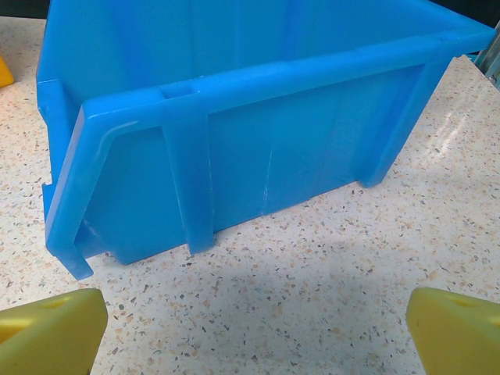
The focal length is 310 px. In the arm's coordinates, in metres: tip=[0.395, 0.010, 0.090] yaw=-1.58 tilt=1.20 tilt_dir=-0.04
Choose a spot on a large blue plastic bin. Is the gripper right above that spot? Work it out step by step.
Large blue plastic bin: pixel (200, 116)
Spot straight below the gripper: (245, 367)
Offset right in the picture: about -0.023 m
Offset up in the picture: about 0.061 m
Picture right, in the arm's axes = (cos(yaw), sin(yaw)) = (cos(-1.58), sin(-1.58)) = (-0.009, -1.000)
Picture up, in the arm's axes = (-sin(yaw), cos(yaw)) = (1.000, -0.009)
Move = offset right * picture right + offset up * picture up = -0.023 * (-0.009, -1.000) + 0.061 * (1.000, -0.009) = (0.061, 0.022) m
New position = tip + move = (0.395, 0.010) + (0.061, 0.022) = (0.456, 0.032) m
Distance to move = sqrt(0.061^2 + 0.022^2) = 0.065 m
Lined up (within 0.02 m)? 0.065 >= 0.02, so no
